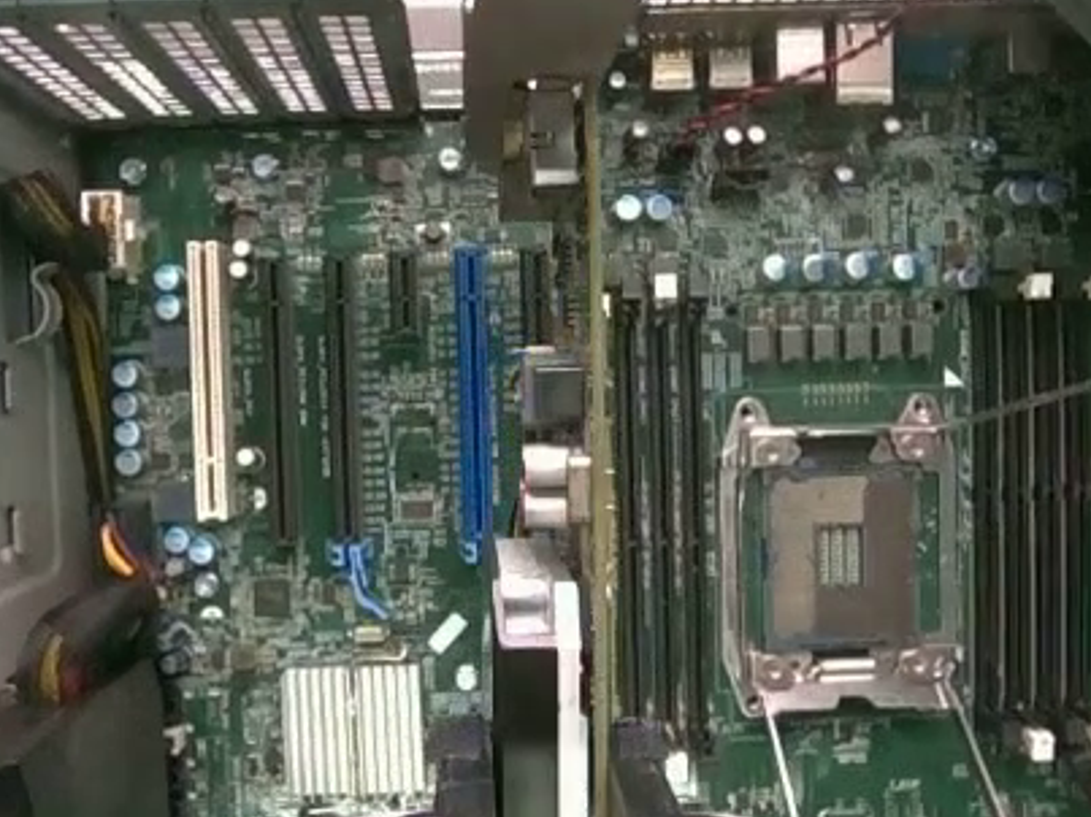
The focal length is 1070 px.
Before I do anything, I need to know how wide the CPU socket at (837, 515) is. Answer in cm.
About 7.6 centimeters.

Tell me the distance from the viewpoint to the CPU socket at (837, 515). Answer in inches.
About 13.4 inches.

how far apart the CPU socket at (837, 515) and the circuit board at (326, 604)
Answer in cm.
About 16.7 centimeters.

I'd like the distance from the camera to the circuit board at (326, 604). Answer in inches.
About 13.5 inches.

